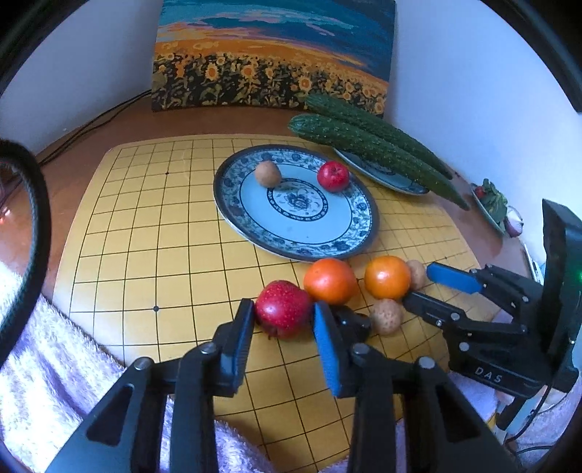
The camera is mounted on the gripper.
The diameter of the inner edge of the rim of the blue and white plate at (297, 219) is 137 mm.
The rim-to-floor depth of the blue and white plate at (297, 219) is 11 mm.
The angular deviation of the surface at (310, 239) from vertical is 85°.
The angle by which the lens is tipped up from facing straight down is 42°.
